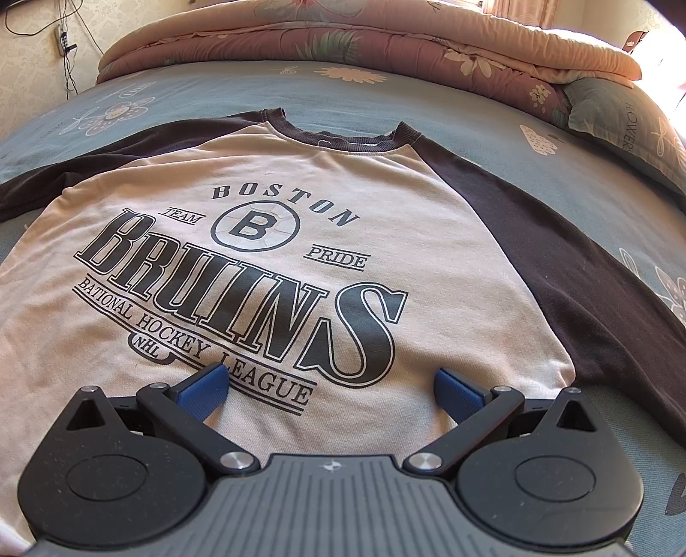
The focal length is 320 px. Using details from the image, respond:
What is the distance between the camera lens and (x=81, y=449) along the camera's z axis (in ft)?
0.149

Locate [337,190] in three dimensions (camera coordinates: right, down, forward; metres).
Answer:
(0.004, -0.084, 0.250)

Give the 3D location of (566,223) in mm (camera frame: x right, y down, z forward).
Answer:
(220, -67, 236)

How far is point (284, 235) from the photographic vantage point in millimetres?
211

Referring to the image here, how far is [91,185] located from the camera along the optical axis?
22.4cm

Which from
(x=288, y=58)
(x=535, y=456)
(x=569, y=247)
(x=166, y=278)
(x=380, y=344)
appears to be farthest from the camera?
(x=288, y=58)

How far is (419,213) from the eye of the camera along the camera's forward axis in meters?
0.231

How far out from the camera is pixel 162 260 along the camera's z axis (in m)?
0.187

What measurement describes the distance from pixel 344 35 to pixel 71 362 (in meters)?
0.848

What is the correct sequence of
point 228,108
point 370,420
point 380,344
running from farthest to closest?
point 228,108 > point 380,344 > point 370,420

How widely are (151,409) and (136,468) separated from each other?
26 millimetres

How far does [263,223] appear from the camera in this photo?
0.220 meters

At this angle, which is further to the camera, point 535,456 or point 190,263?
point 190,263

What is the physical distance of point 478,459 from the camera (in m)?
0.053

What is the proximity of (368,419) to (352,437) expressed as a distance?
0.42 inches

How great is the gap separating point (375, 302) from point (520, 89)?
0.732 meters

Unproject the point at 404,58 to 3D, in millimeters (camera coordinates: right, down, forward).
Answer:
(172, -562, 592)

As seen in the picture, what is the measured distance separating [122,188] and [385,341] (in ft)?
0.851

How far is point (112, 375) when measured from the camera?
0.134 m

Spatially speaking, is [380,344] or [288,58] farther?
[288,58]

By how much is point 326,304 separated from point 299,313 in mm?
15

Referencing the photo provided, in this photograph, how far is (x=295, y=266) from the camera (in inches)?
7.41

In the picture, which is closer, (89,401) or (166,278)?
(89,401)
